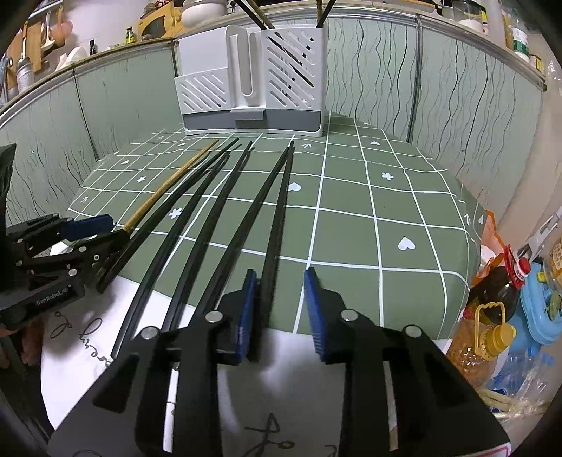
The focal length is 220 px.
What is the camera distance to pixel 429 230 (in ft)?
0.486

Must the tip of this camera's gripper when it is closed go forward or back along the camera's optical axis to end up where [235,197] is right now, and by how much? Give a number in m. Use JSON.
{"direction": "forward", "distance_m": 0.059}

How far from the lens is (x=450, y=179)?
19.1 cm

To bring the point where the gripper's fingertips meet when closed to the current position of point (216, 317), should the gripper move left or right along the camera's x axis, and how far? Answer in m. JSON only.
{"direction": "left", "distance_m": 0.025}

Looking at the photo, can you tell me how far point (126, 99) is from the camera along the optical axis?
0.552m

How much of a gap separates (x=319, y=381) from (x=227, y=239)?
0.112 meters

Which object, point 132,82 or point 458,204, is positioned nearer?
point 458,204

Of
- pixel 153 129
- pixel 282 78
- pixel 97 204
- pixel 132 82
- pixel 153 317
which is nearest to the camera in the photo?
pixel 153 317

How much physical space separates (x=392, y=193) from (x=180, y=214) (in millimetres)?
198

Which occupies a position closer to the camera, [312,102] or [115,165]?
[312,102]

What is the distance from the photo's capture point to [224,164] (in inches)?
9.30

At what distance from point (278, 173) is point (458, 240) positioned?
0.608ft

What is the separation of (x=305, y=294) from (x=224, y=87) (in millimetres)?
301

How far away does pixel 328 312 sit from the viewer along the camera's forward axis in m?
0.083

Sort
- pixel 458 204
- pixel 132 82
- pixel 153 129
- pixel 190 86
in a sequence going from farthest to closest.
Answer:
pixel 153 129
pixel 132 82
pixel 190 86
pixel 458 204

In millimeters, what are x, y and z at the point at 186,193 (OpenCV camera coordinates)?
(-91, -31, 199)

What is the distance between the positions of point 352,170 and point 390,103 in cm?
42.8

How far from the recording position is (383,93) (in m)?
0.453

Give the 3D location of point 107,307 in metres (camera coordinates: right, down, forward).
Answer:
(-0.122, 0.059, 0.109)

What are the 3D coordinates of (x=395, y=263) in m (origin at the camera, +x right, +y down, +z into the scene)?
(0.079, 0.026, 0.130)

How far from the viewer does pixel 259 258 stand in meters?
0.141

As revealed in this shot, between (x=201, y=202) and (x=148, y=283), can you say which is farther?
(x=201, y=202)

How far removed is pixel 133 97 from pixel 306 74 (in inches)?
28.99

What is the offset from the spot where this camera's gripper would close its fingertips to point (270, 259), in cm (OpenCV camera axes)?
(-0.6, -1.4, 1.0)

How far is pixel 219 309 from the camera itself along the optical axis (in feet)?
0.280

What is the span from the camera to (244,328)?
0.075 metres

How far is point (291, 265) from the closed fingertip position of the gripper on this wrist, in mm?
14
